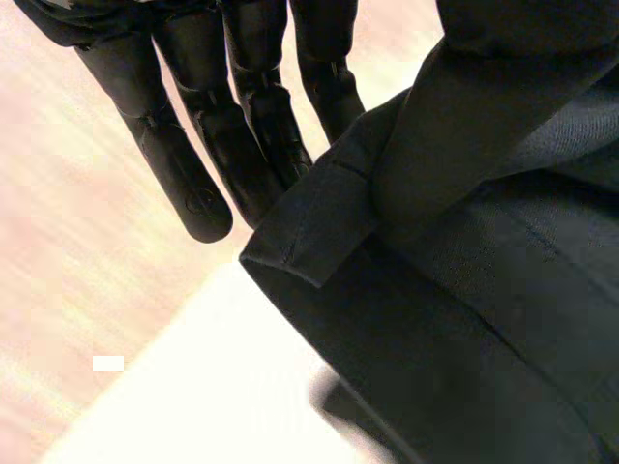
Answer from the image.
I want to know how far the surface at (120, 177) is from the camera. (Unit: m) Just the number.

0.567

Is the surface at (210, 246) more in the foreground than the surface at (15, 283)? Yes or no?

No.

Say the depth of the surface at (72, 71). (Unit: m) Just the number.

0.525

